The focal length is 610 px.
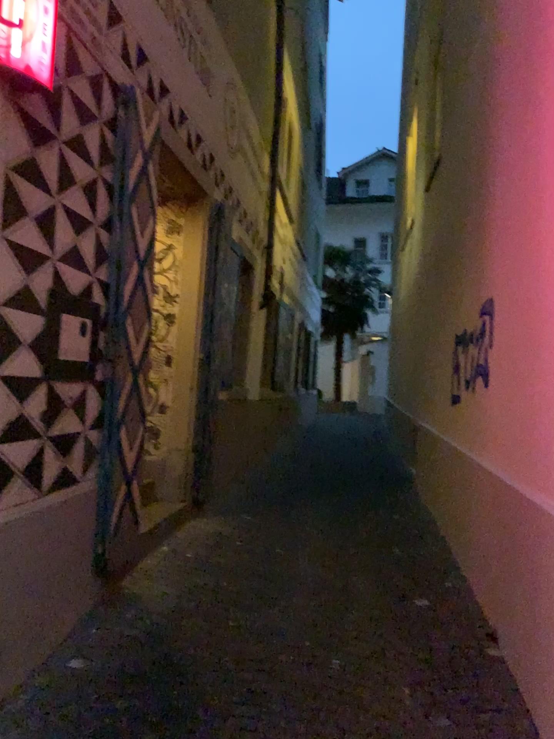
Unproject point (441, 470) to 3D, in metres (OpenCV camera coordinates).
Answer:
(1.34, 0.88, 4.94)

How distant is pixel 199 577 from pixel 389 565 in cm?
131

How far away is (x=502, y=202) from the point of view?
3504mm

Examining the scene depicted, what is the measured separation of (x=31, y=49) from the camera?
7.75ft

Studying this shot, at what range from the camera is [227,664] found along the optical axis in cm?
283

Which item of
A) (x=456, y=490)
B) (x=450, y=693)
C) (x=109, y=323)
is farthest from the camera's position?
(x=456, y=490)

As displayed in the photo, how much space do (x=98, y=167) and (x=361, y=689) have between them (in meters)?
2.74

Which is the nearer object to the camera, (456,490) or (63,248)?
(63,248)

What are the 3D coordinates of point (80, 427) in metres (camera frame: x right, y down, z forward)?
(-0.96, 0.32, 3.00)

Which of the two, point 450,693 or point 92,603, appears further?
point 92,603

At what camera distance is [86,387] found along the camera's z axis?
306 cm

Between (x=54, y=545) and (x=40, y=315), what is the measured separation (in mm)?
1048

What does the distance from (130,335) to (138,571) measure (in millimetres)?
1490

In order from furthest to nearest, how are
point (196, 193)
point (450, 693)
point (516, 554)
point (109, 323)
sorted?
point (196, 193) > point (109, 323) > point (516, 554) > point (450, 693)

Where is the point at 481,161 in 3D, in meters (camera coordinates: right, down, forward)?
(1.26, -1.22, 3.74)

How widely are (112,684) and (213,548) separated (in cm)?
186

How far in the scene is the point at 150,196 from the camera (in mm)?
3459

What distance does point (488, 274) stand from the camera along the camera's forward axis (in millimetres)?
3754

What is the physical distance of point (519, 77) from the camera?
3227mm

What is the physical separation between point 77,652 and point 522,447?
7.58ft

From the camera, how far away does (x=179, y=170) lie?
4.40m

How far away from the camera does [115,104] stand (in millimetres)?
3178

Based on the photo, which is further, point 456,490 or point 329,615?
point 456,490
